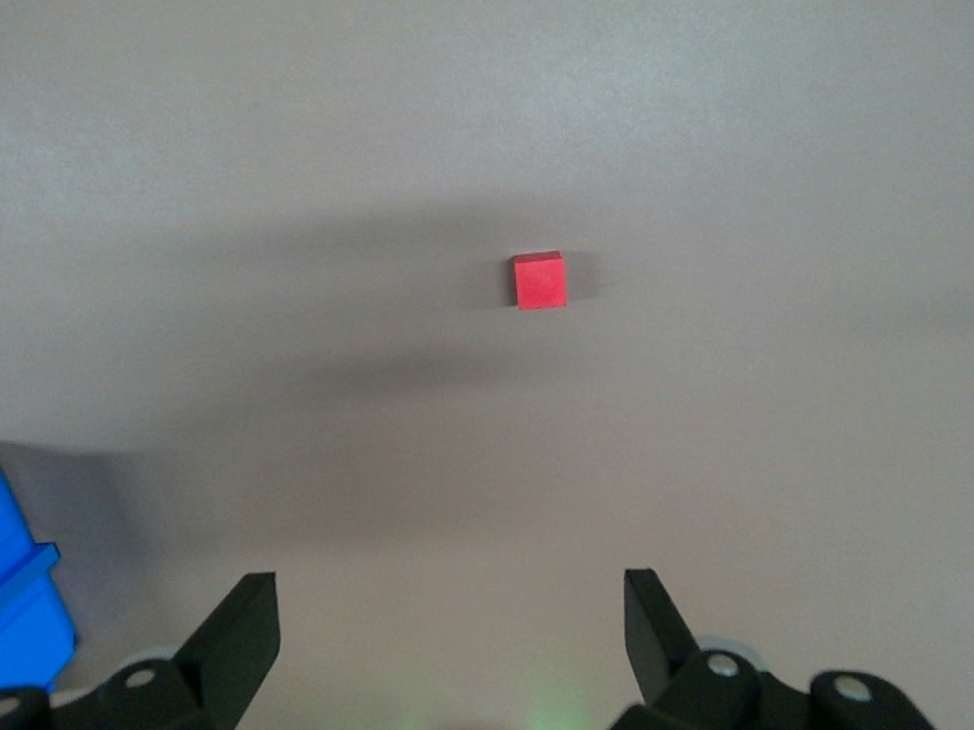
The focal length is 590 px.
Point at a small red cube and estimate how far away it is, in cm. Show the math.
Position in the image: (539, 272)
Edges: (538, 252), (543, 307)
Size in the image = sqrt((543 - 538)**2 + (307 - 252)**2) = 55 px
Real size ~ 4.0 cm
Distance = focal length * real size / size in the image = 590 * 4.0 / 55 = 42.9 cm
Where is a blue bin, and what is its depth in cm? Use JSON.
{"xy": [35, 624], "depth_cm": 54.2}
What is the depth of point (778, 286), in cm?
45.7
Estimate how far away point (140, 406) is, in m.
0.505
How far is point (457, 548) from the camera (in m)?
0.547
